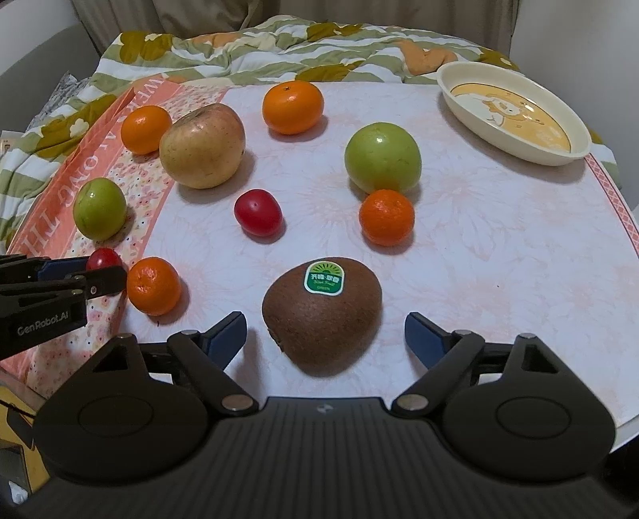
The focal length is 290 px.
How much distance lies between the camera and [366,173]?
0.19 meters

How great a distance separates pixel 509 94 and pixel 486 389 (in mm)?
409

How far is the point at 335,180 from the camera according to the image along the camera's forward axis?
0.23m

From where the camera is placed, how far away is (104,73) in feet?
2.44

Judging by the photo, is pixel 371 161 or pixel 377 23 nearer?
pixel 371 161

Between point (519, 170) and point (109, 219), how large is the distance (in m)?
0.37

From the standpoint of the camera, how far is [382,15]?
1.07 meters

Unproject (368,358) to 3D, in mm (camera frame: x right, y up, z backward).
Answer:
(25, -62, -155)

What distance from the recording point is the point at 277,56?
756mm

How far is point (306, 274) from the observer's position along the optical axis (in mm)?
142

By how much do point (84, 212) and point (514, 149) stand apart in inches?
14.66

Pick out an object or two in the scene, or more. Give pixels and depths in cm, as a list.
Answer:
- kiwi (322,315): 13.3 cm

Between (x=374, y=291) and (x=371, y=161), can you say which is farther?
(x=371, y=161)

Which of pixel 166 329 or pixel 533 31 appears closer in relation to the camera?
pixel 166 329

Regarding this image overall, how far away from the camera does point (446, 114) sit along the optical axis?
11.25 inches

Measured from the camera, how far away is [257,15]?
1.03 metres

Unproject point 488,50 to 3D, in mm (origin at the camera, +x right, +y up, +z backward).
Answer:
(649, 767, -854)

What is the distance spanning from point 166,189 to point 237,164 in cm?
7.7
